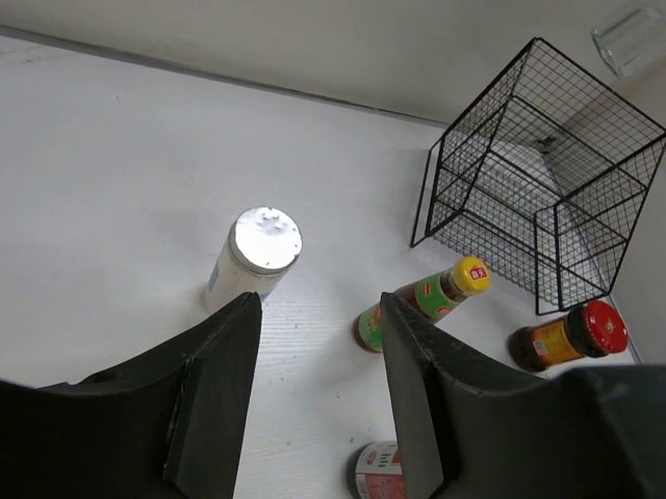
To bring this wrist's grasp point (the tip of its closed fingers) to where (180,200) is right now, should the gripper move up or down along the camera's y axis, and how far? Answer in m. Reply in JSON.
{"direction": "up", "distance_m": 0.079}

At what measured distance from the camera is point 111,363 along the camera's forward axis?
1.183 feet

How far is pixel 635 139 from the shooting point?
774mm

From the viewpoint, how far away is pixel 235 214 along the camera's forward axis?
18.92 inches

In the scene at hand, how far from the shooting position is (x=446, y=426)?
62mm

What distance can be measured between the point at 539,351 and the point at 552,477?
1.877ft

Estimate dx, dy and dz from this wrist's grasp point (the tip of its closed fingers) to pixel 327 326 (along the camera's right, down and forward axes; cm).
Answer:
(-0.4, 6.6, 32.0)

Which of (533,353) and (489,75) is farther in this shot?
(489,75)

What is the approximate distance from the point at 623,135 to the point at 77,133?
0.920 m

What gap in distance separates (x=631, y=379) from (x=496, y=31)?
0.728 m

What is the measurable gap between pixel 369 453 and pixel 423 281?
175 millimetres

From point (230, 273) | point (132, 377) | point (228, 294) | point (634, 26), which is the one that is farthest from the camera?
point (634, 26)

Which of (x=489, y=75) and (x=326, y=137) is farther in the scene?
(x=489, y=75)

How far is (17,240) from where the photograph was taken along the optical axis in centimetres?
37.0

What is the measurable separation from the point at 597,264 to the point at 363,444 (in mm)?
611

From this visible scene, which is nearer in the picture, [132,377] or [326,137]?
[132,377]

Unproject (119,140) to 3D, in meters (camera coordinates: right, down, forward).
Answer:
(-0.245, -0.130, 0.457)

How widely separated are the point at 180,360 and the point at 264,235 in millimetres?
232

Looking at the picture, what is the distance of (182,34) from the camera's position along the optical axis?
1.716 ft

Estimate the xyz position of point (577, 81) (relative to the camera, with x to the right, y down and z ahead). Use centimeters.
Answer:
(45.8, -33.0, 76.3)

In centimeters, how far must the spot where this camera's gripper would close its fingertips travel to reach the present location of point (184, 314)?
29.8

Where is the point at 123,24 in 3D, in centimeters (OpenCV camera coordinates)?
(-26.1, -28.5, 49.5)

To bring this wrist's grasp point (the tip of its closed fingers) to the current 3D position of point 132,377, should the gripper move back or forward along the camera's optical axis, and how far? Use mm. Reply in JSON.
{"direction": "back", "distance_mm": 77}

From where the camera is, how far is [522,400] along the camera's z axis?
0.042 meters

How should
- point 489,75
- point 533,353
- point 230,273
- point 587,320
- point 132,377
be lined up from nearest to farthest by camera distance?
point 132,377
point 230,273
point 587,320
point 533,353
point 489,75

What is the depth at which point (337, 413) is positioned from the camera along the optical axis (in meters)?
0.430

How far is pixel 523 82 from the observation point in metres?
0.746
